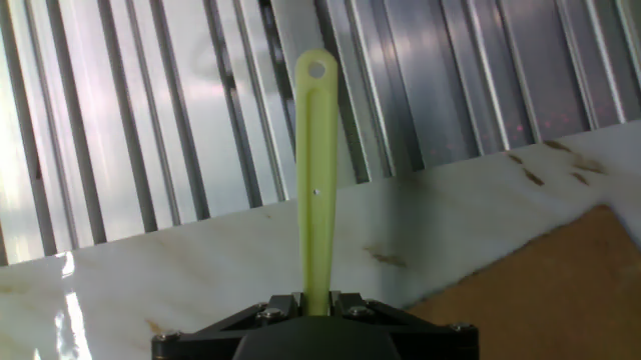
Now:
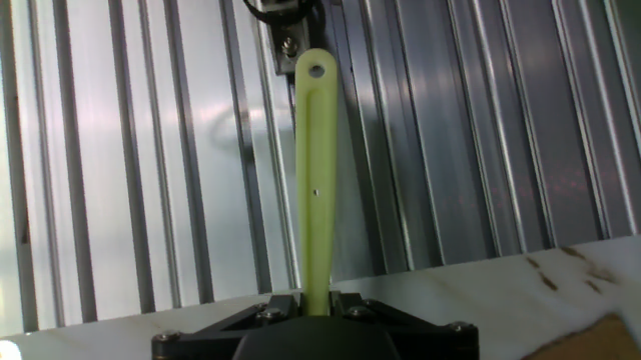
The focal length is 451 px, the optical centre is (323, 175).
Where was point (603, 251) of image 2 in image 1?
[590, 143]
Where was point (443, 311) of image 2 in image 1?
[427, 213]
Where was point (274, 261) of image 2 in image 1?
[263, 179]
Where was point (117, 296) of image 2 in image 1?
[124, 221]
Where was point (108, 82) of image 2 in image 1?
[93, 23]
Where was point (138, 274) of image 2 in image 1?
[140, 200]
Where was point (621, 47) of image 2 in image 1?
out of view
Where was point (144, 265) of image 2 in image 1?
[145, 191]
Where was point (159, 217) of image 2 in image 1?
[153, 146]
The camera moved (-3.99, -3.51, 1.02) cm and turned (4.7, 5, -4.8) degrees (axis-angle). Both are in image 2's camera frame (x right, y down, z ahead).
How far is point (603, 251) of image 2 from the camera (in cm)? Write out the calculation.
Match in image 1: (590, 143)
Lens distortion: small
Corrected for the turn = (590, 143) rotated by (-4.7, -5, 4.8) degrees = (539, 200)
Disparity in x = 539 - 603 = -64 px
Pixels from centre = 539 - 323 = 216 px
Depth = (focal length × move right - pixels from centre × move ahead) / disparity = (451 × (-3.99) - 216 × 1.02) / (-64) = (-1799.49 - 220.32) / (-64) = -2019.81 / (-64) = 31.6 cm
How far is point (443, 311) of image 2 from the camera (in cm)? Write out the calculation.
Match in image 1: (427, 213)
Lens distortion: small
Corrected for the turn = (427, 213) rotated by (-4.7, -5, 4.8) degrees = (382, 257)
Disparity in x = 382 - 443 = -61 px
Pixels from centre = 382 - 323 = 59 px
Depth = (focal length × move right - pixels from centre × move ahead) / disparity = (451 × (-3.99) - 59 × 1.02) / (-61) = (-1799.49 - 60.18) / (-61) = -1859.67 / (-61) = 30.5 cm
